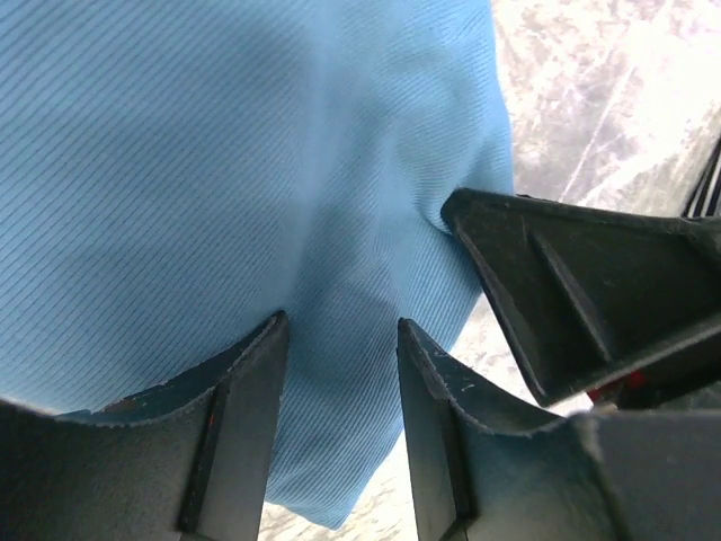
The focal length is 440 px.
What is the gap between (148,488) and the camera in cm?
5.7

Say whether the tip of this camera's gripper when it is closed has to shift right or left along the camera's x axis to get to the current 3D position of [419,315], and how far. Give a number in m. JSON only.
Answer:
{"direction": "right", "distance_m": 0.031}

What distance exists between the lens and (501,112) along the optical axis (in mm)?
186

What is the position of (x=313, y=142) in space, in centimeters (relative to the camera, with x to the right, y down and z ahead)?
(-1.4, -4.2, 14.0)

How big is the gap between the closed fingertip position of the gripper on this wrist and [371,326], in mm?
22

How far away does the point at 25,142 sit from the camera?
10.0cm

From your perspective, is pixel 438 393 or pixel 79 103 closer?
pixel 438 393

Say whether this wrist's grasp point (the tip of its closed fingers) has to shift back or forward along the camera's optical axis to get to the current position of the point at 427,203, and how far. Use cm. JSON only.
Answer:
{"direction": "forward", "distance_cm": 3.2}

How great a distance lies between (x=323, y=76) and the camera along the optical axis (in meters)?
0.134

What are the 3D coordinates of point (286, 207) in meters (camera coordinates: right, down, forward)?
(-0.023, -0.021, 0.140)

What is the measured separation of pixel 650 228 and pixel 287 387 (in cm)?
12.8

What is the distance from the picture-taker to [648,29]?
258 mm

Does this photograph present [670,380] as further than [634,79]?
No

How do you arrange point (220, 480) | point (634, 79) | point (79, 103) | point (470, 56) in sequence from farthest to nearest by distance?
point (634, 79) → point (470, 56) → point (79, 103) → point (220, 480)

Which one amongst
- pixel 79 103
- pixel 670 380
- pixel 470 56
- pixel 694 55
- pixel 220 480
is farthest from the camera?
pixel 694 55

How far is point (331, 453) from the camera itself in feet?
0.542

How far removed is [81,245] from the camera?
11.3cm

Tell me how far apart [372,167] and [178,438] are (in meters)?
0.116

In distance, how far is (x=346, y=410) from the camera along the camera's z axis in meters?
0.167

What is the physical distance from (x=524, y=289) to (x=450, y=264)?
0.150 feet

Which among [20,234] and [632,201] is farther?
[632,201]

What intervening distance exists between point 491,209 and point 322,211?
0.196ft

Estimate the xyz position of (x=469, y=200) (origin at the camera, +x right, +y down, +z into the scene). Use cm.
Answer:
(4.0, -2.7, 16.1)

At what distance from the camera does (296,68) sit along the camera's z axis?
126 millimetres

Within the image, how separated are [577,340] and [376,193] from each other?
0.083 m

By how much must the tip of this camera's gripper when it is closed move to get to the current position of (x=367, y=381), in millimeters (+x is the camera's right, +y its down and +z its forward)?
(9, 24, 20)

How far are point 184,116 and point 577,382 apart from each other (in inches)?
5.30
